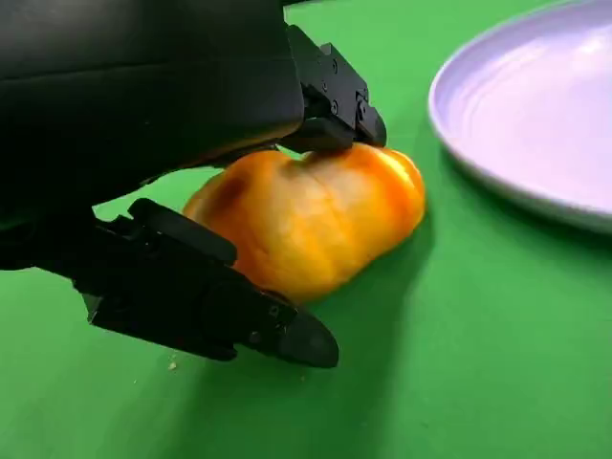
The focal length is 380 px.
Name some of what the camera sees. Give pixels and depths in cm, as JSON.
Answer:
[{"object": "bread", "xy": [316, 214], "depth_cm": 13.6}, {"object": "pale lavender plate", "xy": [535, 104], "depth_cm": 21.5}]

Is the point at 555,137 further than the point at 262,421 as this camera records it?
Yes

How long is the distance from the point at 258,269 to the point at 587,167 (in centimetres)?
15.5

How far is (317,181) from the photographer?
0.461 feet

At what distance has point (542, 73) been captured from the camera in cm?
23.4

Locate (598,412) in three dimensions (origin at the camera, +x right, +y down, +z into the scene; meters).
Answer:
(0.082, 0.052, 0.107)

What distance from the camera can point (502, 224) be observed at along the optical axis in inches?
6.48

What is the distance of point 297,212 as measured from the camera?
0.13m

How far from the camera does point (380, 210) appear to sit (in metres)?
0.14

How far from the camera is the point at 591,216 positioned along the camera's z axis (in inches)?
5.33

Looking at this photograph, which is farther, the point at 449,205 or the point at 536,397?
the point at 449,205

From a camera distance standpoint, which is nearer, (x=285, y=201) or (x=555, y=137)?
(x=285, y=201)

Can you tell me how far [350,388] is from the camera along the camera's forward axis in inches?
5.14

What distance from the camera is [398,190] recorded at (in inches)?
5.85

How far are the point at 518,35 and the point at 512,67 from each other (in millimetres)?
25

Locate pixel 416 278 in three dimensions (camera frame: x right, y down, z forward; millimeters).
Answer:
(44, 20, 156)

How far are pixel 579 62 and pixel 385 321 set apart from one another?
0.22 metres

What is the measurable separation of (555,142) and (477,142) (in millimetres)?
36
